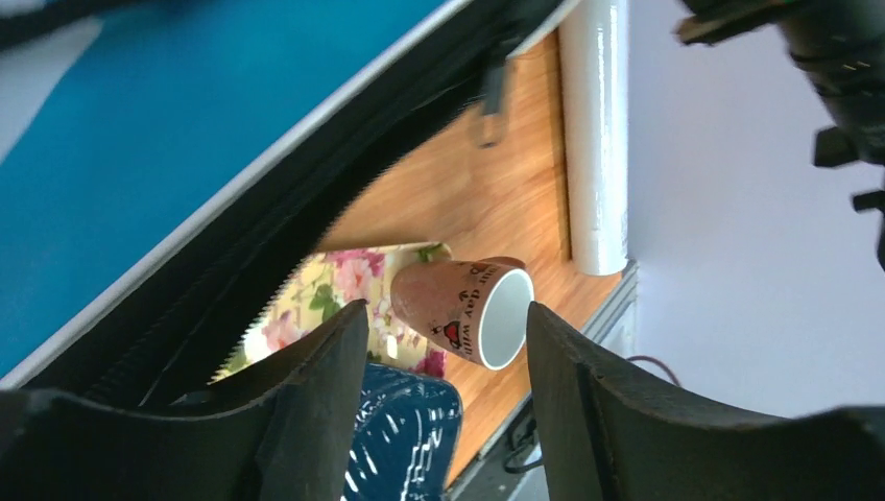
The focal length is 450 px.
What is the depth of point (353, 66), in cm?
9.9
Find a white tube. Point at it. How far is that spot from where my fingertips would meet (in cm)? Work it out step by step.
Where the fingertips would meet: pixel (446, 307), depth ≈ 14.9 cm
White tube: pixel (594, 33), depth ≈ 41.3 cm
Ahead = object depth - fingertip depth = 41.3 - 14.9 = 26.4 cm
Right of the fingertips ≈ 13.4 cm
Down from the fingertips ≈ -22.1 cm
Straight-line distance = sqrt(ahead^2 + right^2 + down^2) = sqrt(26.4^2 + 13.4^2 + (-22.1)^2) = 36.9 cm
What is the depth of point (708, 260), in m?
0.70
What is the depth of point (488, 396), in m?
0.48
